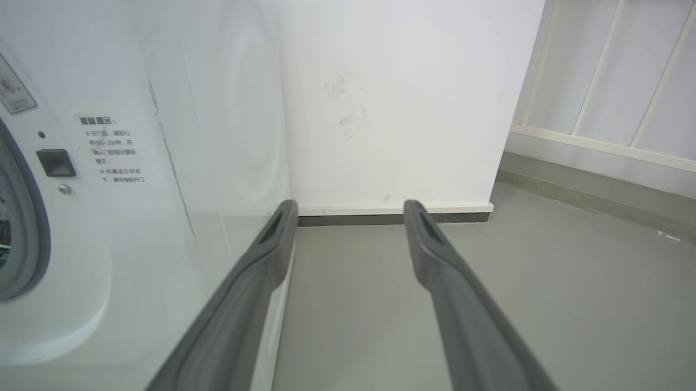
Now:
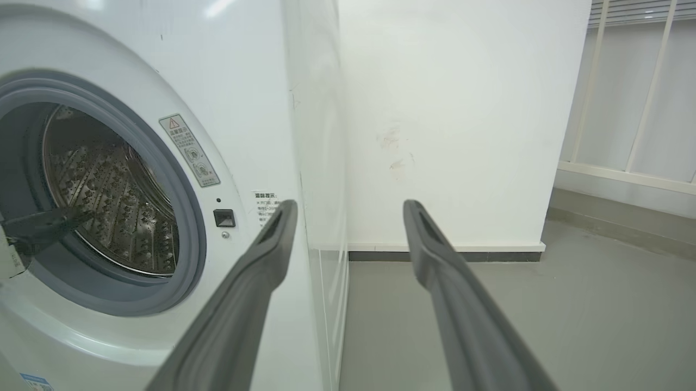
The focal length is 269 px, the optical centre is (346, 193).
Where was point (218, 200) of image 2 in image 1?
[41, 134]
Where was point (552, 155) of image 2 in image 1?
[506, 112]
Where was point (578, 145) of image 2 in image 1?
[530, 108]
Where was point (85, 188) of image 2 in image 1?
out of view
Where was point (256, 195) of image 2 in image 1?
[83, 121]
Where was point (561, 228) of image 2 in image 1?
[508, 190]
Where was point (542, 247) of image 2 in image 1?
[491, 208]
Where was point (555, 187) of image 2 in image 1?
[506, 150]
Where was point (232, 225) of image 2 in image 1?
[70, 173]
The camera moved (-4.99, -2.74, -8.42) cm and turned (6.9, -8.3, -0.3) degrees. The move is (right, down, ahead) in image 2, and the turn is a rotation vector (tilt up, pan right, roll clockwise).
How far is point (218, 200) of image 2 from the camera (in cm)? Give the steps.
In image 1: (41, 134)
Lens distortion: too large to triangulate
Estimated depth ≈ 30.4 cm
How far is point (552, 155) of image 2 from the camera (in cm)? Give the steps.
In image 1: (506, 112)
Lens distortion: small
Corrected for the turn = (506, 112) rotated by (-6.9, 8.3, 0.3) degrees = (558, 141)
Disparity in y = 141 - 155 = -14 px
Pixels from centre = 141 - 193 = -52 px
Depth = (focal length · move down - pixels from centre · move ahead) / disparity = (269 · (-2.74) - (-52) · (-8.42)) / (-14) = (-737.06 - 437.84) / (-14) = -1174.9 / (-14) = 83.9 cm
